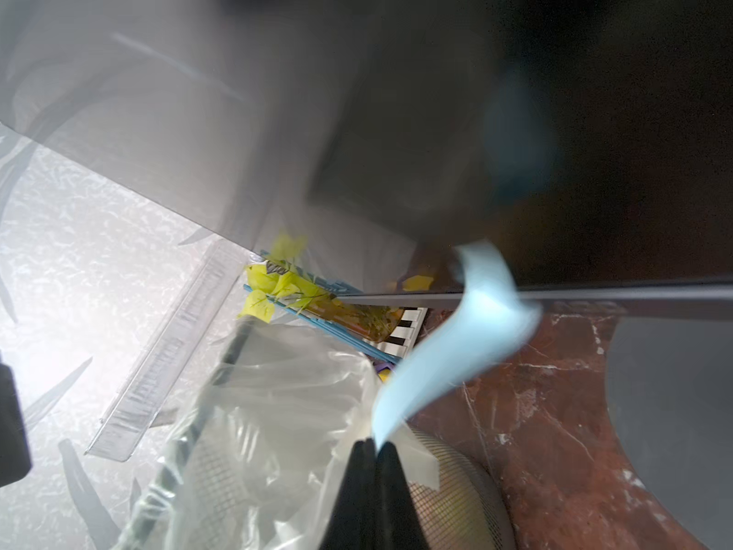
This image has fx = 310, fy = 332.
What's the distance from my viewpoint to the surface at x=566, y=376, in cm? 27.9 centimetres
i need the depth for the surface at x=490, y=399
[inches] 13.5 inches
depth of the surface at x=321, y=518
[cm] 13.3 centimetres
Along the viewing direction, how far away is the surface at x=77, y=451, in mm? 541 millimetres
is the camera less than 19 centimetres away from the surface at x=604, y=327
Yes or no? no
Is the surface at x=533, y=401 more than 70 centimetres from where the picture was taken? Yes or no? no
